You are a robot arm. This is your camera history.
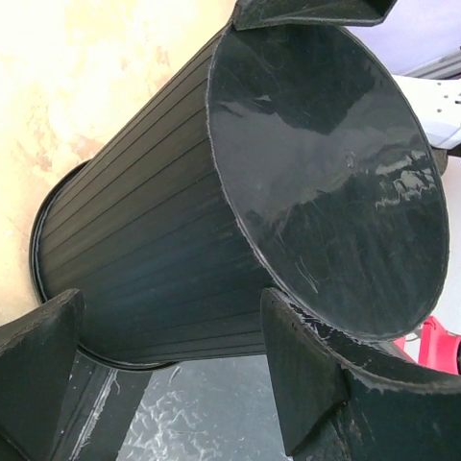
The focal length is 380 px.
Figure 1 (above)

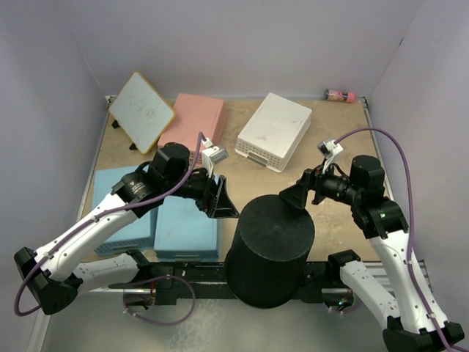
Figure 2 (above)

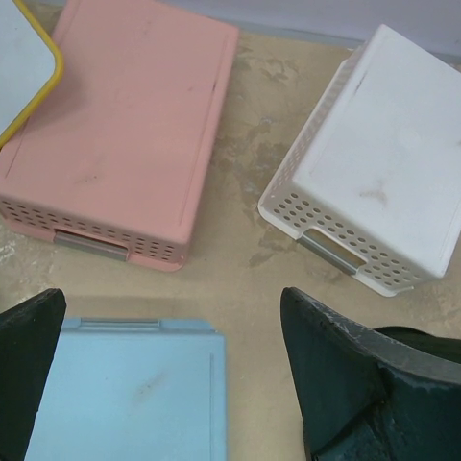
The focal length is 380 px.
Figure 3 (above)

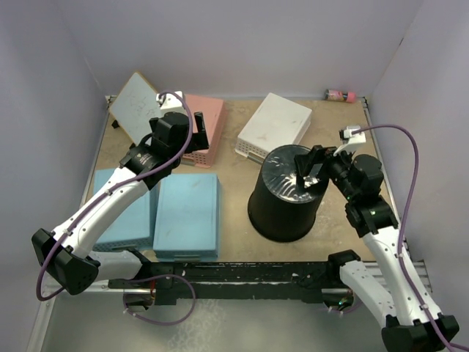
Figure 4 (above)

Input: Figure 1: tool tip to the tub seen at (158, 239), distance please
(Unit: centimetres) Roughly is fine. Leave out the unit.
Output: 4
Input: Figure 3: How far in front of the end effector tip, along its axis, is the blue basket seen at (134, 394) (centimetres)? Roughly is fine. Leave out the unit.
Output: 3
